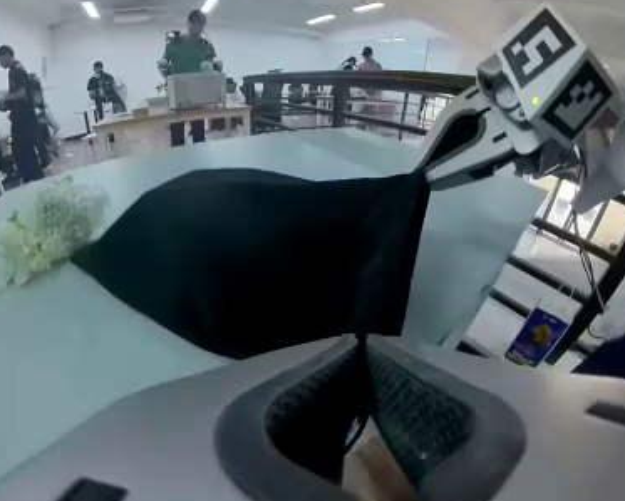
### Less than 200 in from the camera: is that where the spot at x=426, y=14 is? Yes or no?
yes

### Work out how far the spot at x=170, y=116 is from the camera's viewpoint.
around 1583 mm

